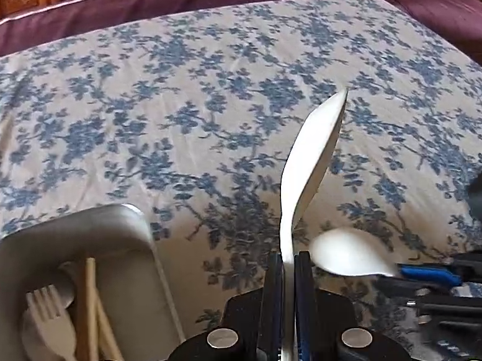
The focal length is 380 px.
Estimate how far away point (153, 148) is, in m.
0.362
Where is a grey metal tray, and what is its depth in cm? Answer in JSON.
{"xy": [7, 262], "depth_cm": 20.9}
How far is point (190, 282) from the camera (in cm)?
26.6
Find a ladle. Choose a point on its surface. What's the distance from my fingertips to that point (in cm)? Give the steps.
Where the fingertips would meet: at (288, 267), depth ~ 13.1 cm
Ladle: at (345, 252), depth ~ 26.7 cm
Forward = object depth - fingertip depth = 26.7 - 13.1 = 13.6 cm
Right of the fingertips ~ 4.1 cm
Down from the fingertips ~ 2.6 cm
Total distance = sqrt(forward**2 + right**2 + down**2) = sqrt(13.6**2 + 4.1**2 + 2.6**2) = 14.4 cm
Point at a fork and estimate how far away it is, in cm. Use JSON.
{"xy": [44, 305], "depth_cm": 20.5}
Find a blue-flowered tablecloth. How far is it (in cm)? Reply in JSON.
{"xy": [165, 94], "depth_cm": 42.7}
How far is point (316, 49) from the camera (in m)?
0.536
